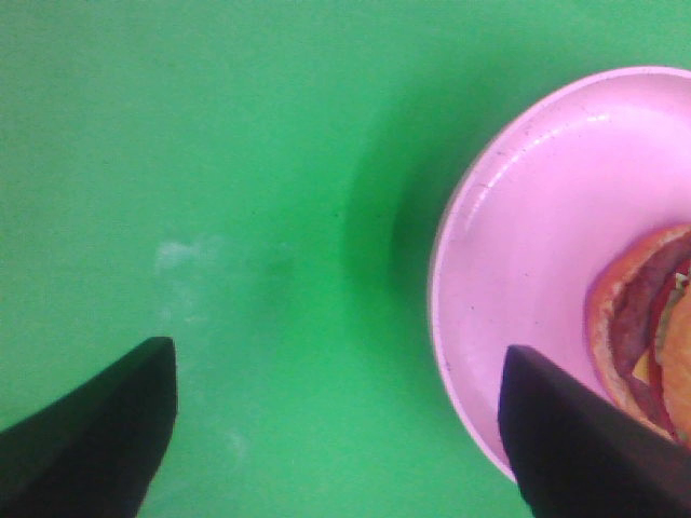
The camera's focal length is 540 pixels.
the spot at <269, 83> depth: 0.220 meters
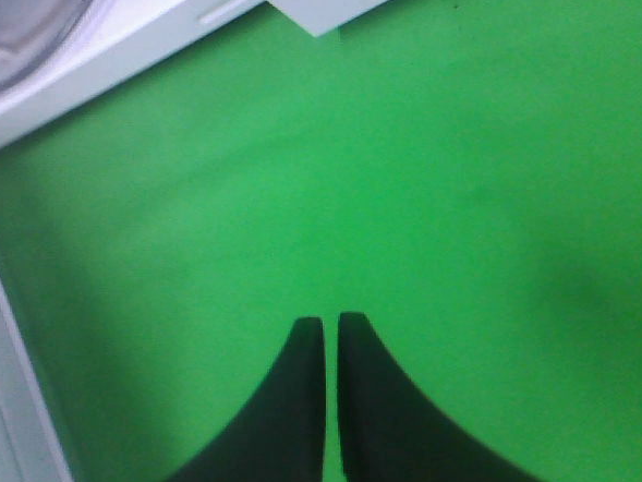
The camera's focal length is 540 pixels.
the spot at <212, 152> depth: 0.281 meters
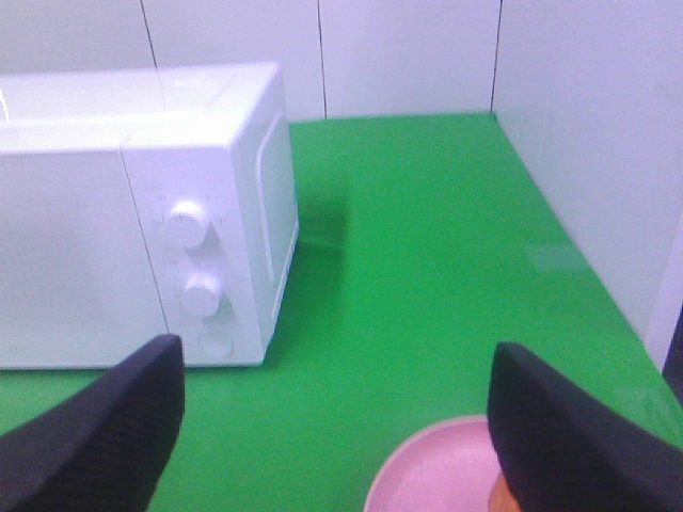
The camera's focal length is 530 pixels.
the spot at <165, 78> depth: 0.627 meters
